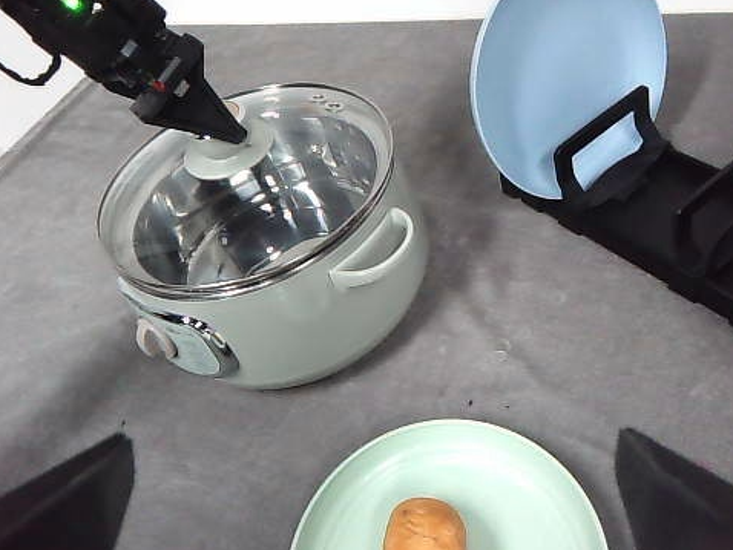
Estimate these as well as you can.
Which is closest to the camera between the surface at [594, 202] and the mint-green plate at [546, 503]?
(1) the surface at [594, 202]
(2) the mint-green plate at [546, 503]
(2) the mint-green plate at [546, 503]
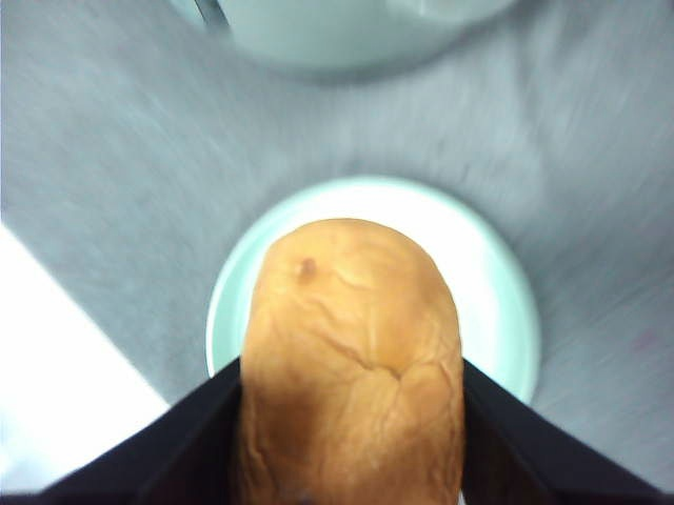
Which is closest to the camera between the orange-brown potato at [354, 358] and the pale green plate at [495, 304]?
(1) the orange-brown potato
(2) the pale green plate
(1) the orange-brown potato
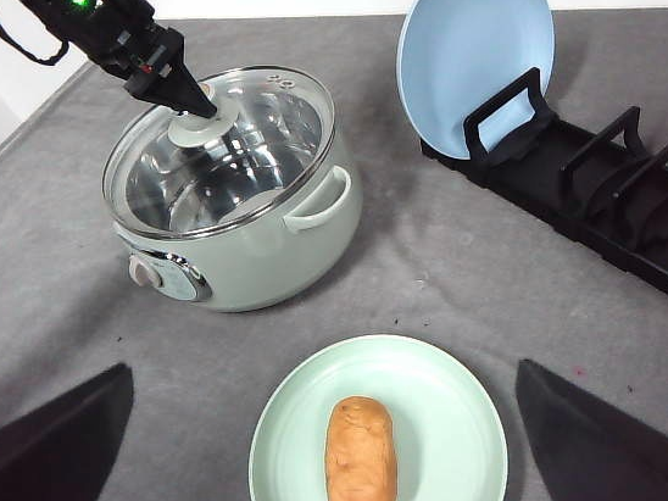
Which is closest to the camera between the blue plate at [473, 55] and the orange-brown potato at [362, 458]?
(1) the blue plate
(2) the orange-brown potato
(2) the orange-brown potato
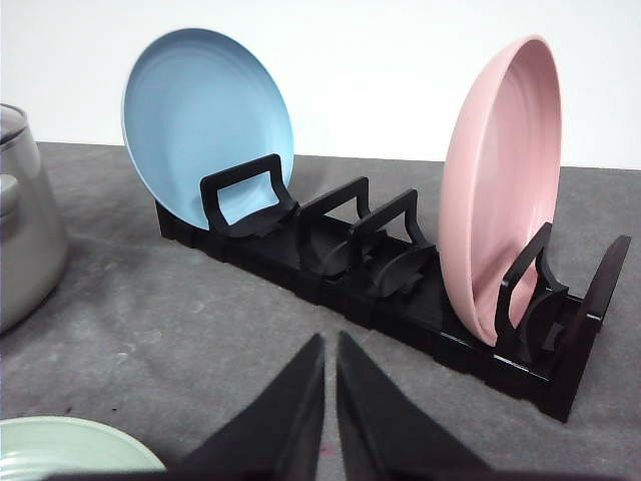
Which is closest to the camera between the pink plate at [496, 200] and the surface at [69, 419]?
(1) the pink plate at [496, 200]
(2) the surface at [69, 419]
(2) the surface at [69, 419]
